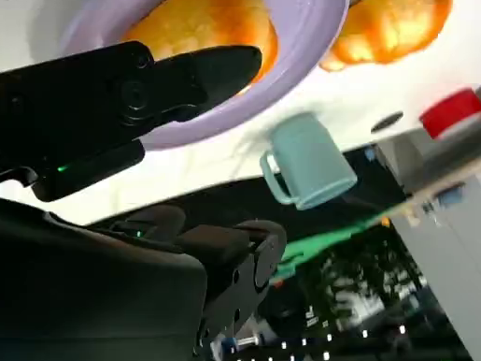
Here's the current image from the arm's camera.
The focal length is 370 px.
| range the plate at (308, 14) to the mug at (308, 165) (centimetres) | 19 |
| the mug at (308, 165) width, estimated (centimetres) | 9 |
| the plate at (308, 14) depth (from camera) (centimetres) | 25 |
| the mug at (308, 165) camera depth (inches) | 16 |
